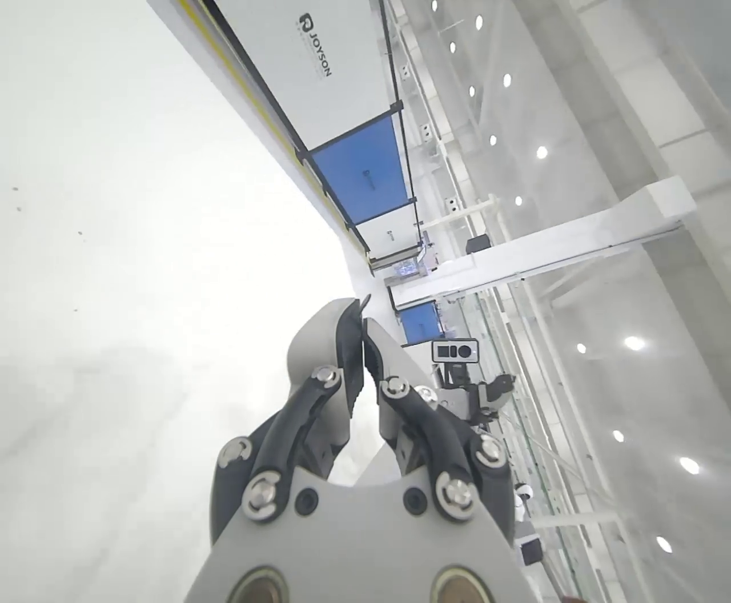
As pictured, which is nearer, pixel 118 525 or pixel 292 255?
pixel 118 525

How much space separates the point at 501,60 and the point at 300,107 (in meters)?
3.788

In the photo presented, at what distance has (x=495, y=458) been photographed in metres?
0.066

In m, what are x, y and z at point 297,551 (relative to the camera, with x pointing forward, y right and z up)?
(0.052, -0.012, -0.047)

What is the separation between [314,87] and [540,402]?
551.2 cm

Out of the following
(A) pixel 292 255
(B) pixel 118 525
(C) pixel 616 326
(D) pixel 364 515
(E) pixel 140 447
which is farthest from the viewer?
(C) pixel 616 326

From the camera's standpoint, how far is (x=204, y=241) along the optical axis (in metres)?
0.256

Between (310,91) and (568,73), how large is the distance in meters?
3.240

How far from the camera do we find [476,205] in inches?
184.65

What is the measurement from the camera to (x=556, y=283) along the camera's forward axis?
4.019 meters

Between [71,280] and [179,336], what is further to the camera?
[179,336]

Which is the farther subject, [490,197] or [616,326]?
[490,197]

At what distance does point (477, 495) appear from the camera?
0.189 feet

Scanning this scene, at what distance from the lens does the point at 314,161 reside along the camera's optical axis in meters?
2.536

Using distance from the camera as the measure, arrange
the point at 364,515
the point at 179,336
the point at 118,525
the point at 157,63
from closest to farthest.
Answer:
the point at 364,515 → the point at 118,525 → the point at 179,336 → the point at 157,63

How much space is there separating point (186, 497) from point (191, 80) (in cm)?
42.4

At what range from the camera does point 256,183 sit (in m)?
0.385

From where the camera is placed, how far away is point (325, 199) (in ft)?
10.345

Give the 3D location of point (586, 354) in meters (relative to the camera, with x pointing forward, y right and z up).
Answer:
(3.728, 3.327, -0.495)

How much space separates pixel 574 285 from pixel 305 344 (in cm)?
487.5

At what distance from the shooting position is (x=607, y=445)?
3579mm

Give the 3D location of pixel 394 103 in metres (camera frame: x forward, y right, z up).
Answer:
(2.118, 0.298, 1.788)

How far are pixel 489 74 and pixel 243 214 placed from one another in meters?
5.678
